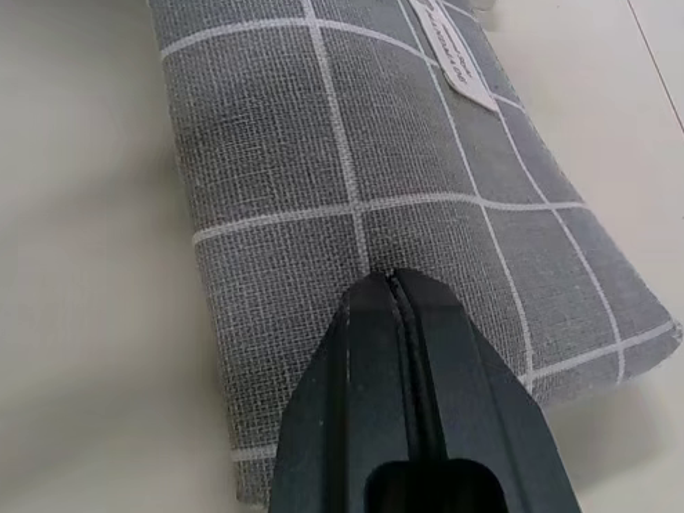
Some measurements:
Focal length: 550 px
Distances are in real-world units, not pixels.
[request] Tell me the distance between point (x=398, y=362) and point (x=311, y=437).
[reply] 1.5 centimeters
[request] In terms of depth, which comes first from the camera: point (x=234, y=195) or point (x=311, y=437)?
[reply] Point (x=311, y=437)
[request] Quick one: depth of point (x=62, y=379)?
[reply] 10.3 centimeters
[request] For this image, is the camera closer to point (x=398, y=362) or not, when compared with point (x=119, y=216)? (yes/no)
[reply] Yes
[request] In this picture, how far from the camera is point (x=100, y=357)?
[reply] 10.7 centimeters
